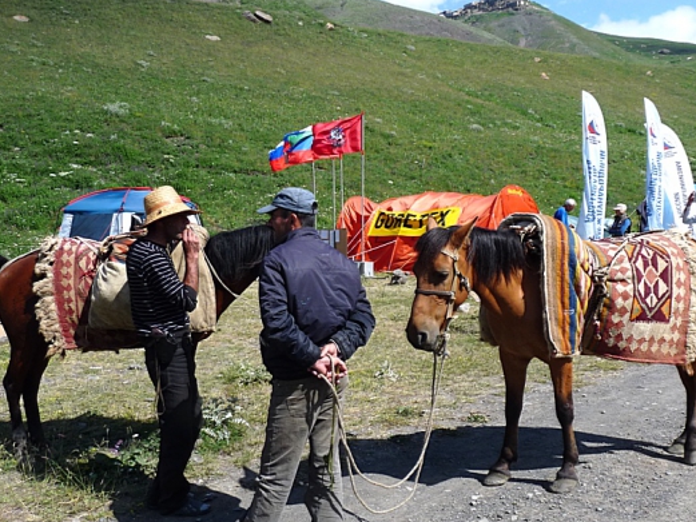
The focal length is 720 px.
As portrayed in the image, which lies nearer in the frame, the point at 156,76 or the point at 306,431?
the point at 306,431

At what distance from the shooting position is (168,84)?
122 feet

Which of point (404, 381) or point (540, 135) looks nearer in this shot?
point (404, 381)

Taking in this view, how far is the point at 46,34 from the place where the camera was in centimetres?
4297

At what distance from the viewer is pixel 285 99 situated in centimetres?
3806

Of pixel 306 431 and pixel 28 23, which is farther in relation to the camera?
pixel 28 23

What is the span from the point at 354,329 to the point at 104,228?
1411 cm

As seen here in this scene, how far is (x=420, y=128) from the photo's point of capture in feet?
120

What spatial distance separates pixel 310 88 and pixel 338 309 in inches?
1505

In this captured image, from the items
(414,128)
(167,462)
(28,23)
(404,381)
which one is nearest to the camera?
(167,462)

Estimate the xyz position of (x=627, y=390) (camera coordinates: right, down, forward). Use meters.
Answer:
(3.07, 1.43, 7.77)

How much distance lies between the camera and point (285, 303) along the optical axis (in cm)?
399

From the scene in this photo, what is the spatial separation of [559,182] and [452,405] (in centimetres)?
2561

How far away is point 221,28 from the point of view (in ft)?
167

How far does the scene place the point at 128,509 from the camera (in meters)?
4.96

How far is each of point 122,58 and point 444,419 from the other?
38847 mm

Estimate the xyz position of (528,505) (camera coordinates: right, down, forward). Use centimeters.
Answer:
(125, 169, 488)

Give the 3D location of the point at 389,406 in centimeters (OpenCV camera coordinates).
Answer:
(42, 148, 723)

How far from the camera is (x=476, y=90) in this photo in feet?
158

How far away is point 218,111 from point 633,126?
2582 cm

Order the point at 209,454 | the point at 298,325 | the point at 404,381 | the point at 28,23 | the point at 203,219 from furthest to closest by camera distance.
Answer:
the point at 28,23 → the point at 203,219 → the point at 404,381 → the point at 209,454 → the point at 298,325

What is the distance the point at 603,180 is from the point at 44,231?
15.3m

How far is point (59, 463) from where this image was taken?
5641 mm
